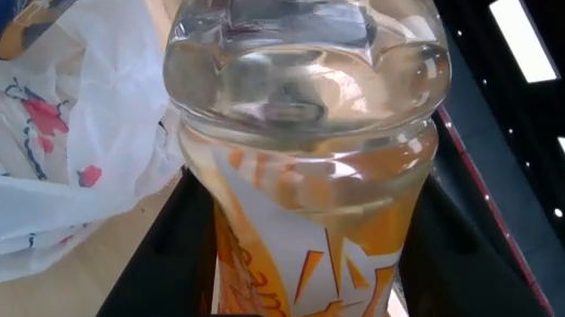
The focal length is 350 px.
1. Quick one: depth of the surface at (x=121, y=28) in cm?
34
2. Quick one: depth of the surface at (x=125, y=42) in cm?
34
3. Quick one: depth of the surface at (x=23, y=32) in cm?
23
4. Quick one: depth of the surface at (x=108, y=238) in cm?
27
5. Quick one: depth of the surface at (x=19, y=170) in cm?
23
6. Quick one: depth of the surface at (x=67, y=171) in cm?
27
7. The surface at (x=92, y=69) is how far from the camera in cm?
32
